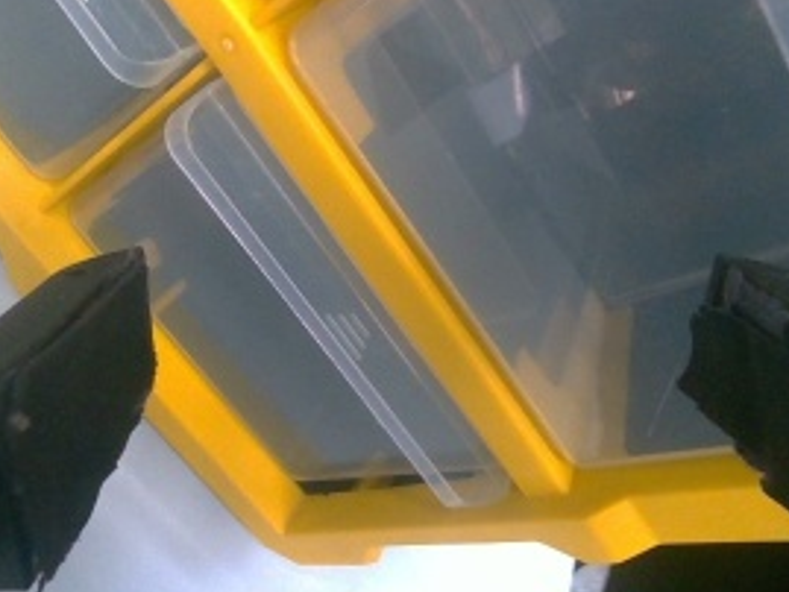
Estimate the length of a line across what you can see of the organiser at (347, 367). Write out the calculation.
Real span ~ 11.1 cm
Edge pixels: (147, 148), (384, 479)
Apparent span = sqrt((384 - 147)**2 + (479 - 148)**2) = 407 px
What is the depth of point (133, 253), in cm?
8.9
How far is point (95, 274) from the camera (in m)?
0.08
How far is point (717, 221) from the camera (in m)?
0.10
